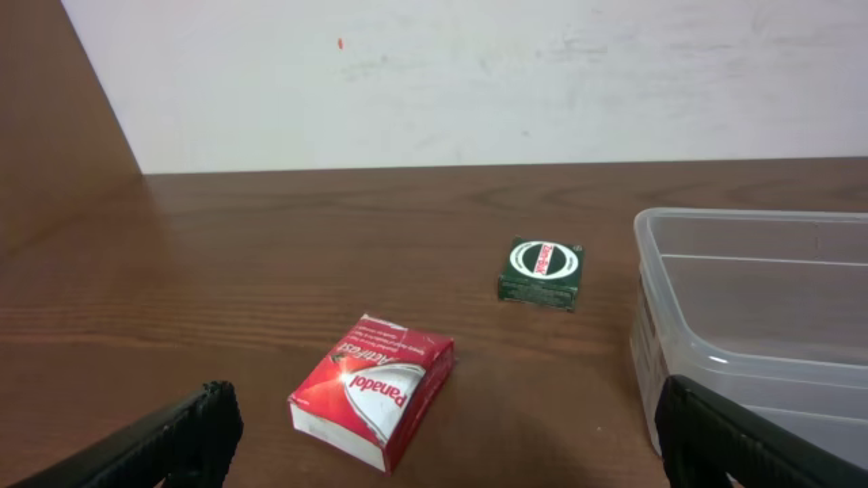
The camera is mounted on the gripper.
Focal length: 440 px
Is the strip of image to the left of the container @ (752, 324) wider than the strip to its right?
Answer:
yes
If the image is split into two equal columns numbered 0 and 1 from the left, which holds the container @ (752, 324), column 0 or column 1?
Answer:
column 1
